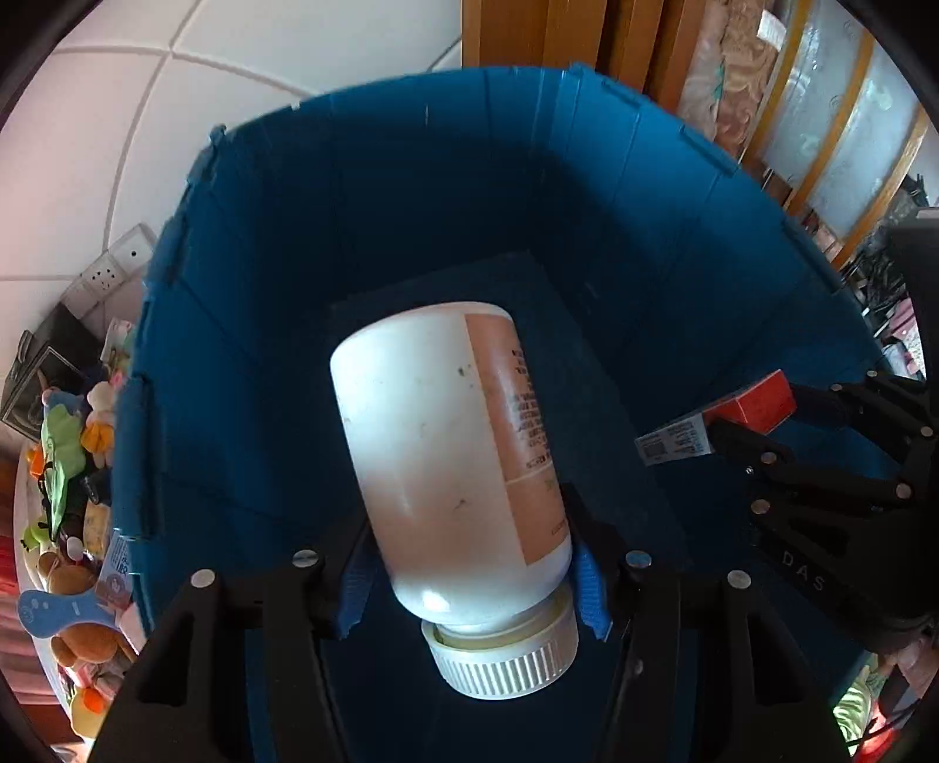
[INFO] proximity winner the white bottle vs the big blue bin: the white bottle
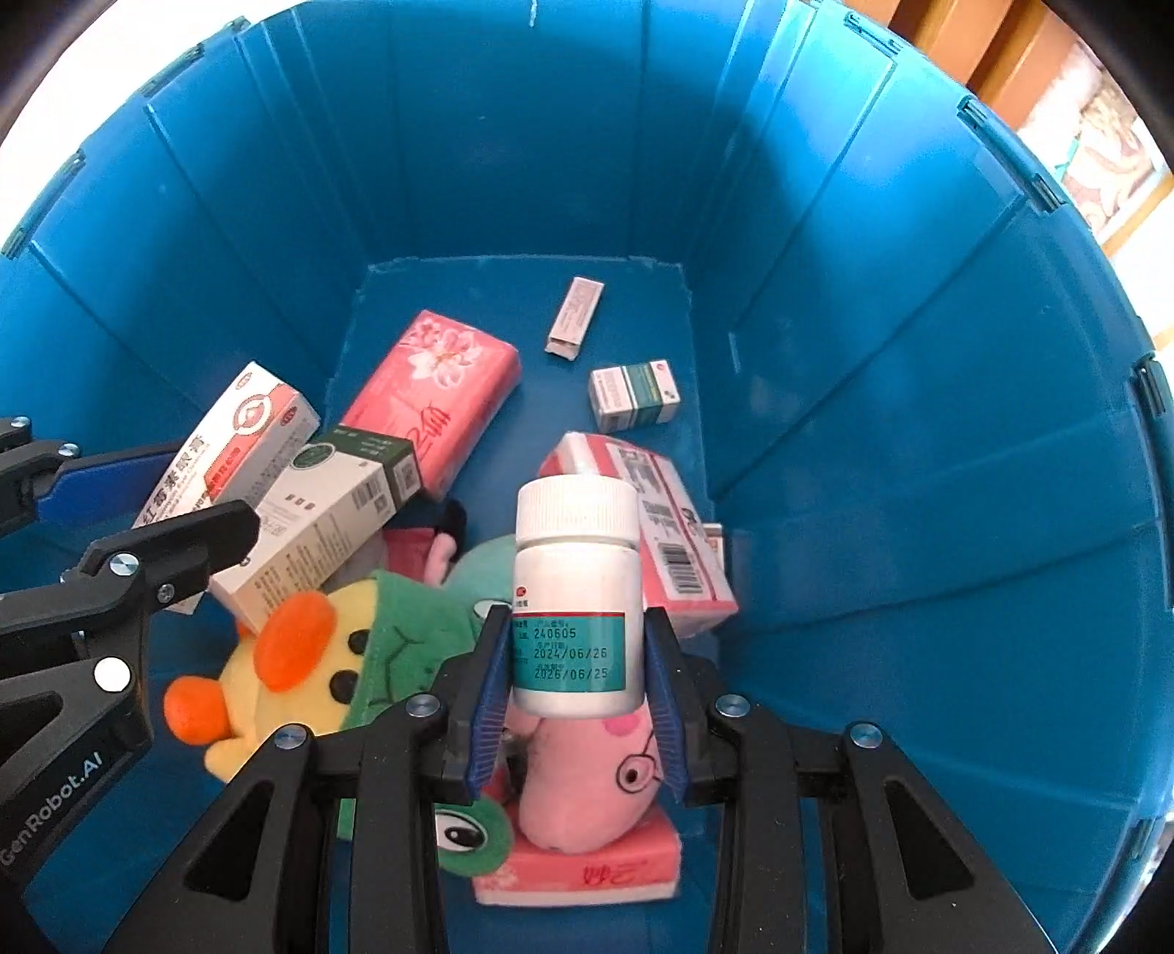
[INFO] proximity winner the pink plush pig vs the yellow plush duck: the yellow plush duck
